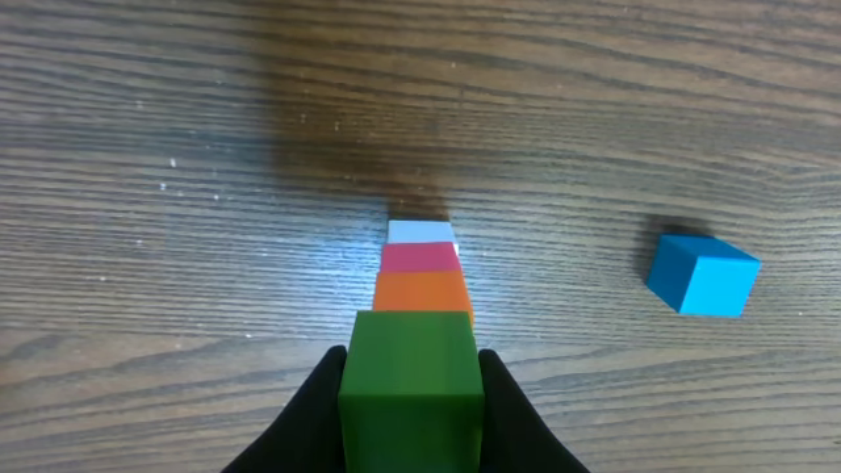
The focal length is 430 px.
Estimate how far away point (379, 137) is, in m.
0.167
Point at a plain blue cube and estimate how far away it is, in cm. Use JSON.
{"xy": [704, 273], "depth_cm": 16.6}
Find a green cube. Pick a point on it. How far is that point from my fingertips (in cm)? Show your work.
Where the fingertips would meet: at (419, 373), depth ≈ 9.9 cm
Green cube: at (410, 393), depth ≈ 7.4 cm
Forward = object depth - fingertip depth = 7.4 - 9.9 = -2.5 cm
Right of the fingertips ≈ -0.2 cm
Down from the fingertips ≈ -0.4 cm
Distance = √(forward² + right² + down²) = √((-2.5)² + (-0.2)² + (-0.4)²) = 2.5 cm
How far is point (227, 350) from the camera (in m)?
0.197
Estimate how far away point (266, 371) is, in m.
0.202
